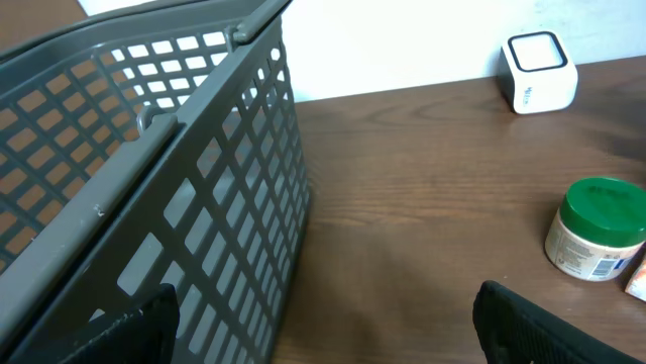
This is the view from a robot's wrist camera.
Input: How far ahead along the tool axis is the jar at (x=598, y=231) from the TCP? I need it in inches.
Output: Roughly 6in.
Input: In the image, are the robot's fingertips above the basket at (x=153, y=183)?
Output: No.
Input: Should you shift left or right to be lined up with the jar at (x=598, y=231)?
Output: I'm going with right.
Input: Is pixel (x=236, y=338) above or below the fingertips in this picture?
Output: In the picture, pixel (x=236, y=338) is below the fingertips.
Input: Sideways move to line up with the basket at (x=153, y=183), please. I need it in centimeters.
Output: About 7cm left.
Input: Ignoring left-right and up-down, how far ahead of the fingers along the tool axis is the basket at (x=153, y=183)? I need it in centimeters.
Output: Roughly 4cm ahead of the tips.
